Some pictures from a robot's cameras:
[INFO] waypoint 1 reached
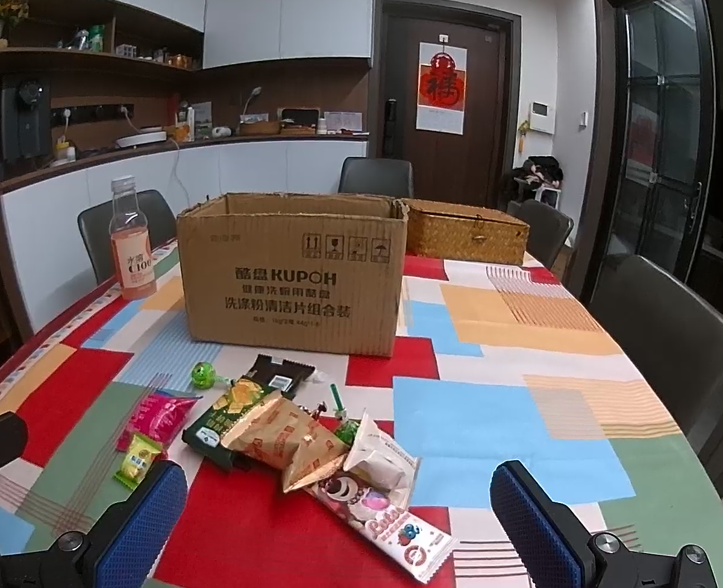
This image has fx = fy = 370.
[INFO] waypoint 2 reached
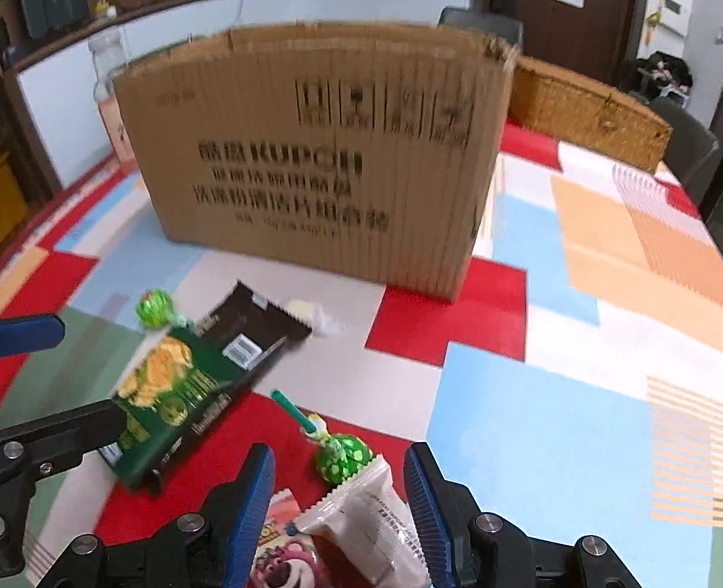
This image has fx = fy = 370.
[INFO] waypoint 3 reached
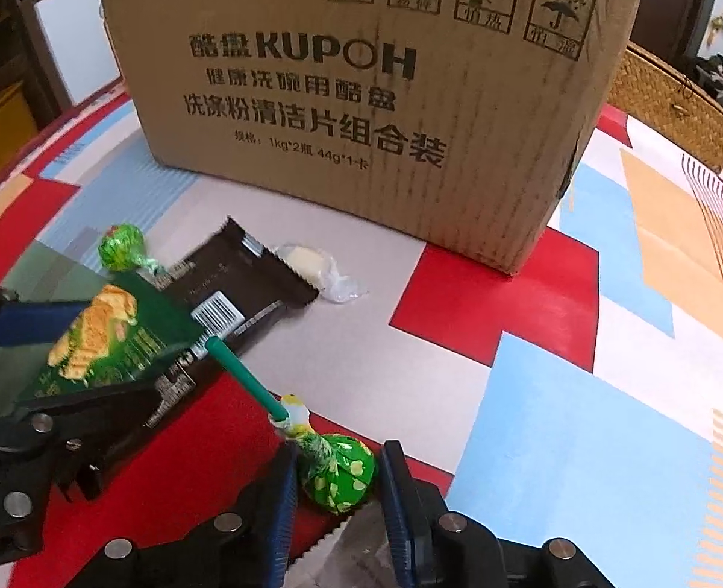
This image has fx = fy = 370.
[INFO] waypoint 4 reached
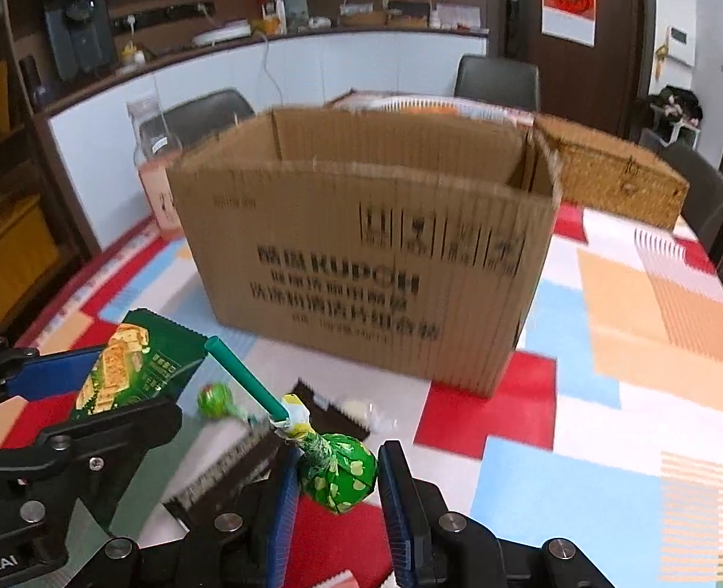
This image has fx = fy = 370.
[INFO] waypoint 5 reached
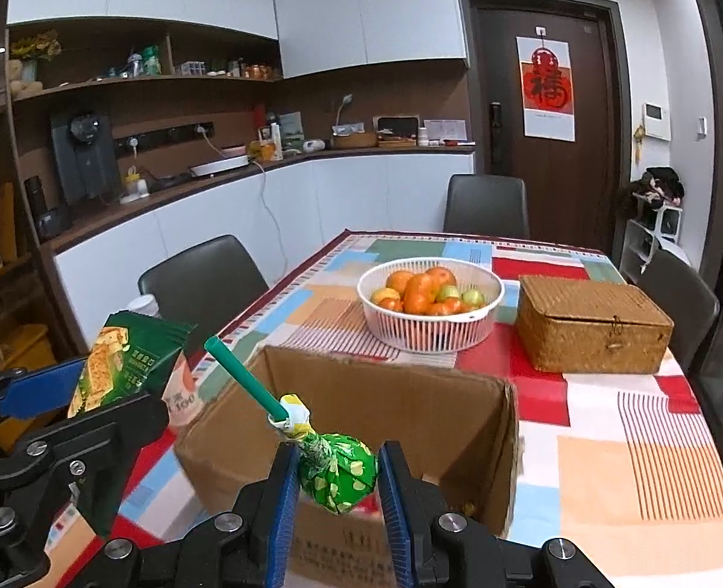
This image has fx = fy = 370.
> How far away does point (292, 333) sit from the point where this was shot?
0.662 m
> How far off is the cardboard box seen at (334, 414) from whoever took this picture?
0.349 m
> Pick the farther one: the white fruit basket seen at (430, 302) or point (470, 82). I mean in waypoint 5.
point (470, 82)
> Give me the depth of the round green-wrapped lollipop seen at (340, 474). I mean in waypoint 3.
0.098 m
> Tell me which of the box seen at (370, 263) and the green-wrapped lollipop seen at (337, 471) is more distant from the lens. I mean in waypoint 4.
the box
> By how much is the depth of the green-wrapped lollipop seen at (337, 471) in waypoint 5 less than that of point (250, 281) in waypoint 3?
0.044 m
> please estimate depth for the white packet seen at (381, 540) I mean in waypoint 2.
0.122 m
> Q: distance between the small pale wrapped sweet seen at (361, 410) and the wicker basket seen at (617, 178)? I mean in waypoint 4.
0.494 m
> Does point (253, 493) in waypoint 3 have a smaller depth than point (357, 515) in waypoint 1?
yes
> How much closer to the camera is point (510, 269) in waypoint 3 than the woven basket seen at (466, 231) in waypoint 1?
0.555 m
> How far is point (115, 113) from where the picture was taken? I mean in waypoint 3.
0.292 m
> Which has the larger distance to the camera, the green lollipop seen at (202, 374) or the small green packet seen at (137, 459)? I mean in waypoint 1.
the green lollipop
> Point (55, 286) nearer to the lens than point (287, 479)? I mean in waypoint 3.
no
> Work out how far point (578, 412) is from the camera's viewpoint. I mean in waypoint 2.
0.185 m
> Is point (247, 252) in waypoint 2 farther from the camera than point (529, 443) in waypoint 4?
yes
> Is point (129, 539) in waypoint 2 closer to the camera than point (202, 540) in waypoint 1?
yes
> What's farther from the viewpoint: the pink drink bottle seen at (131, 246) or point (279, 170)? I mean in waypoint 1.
point (279, 170)
